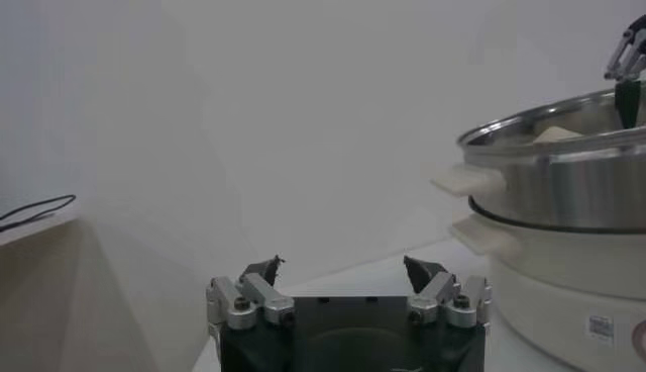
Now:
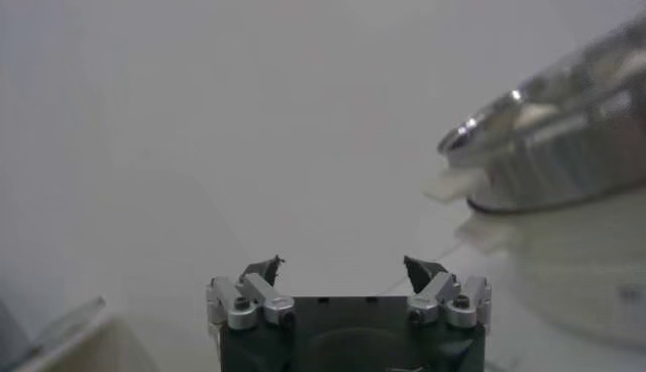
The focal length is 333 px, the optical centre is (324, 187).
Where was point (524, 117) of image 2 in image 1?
[548, 135]
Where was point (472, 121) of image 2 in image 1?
[498, 125]
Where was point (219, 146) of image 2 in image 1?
[233, 75]
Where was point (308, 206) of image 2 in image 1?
[305, 162]
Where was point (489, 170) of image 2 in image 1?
[506, 175]
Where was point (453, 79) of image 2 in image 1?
[485, 78]
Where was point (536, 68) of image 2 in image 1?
[567, 91]
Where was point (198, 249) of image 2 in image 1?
[185, 173]
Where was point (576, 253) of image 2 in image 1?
[561, 276]
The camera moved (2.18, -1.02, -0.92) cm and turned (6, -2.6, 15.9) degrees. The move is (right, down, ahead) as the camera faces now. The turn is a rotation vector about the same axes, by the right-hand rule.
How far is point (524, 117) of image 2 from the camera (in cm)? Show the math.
Same point in image 1: (548, 135)
Lens distortion: small
Without the rotation = (548, 135) rotated by (-6, 2.6, -15.9) degrees = (547, 107)
Parallax in x = 547 - 524 = 23 px
Pixels from centre = 547 - 324 = 223 px
Depth = (focal length × move right - pixels from centre × move ahead) / parallax = (333 × 2.18 - 223 × (-0.92)) / 23 = (725.94 - (-205.16)) / 23 = 931.1 / 23 = 40.5 cm
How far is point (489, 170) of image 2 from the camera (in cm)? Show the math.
Same point in image 1: (506, 175)
Lens distortion: small
Without the rotation = (506, 175) rotated by (-6, 2.6, -15.9) degrees = (519, 157)
Parallax in x = 519 - 489 = 30 px
Pixels from centre = 519 - 324 = 195 px
Depth = (focal length × move right - pixels from centre × move ahead) / parallax = (333 × 2.18 - 195 × (-0.92)) / 30 = (725.94 - (-179.4)) / 30 = 905.34 / 30 = 30.2 cm
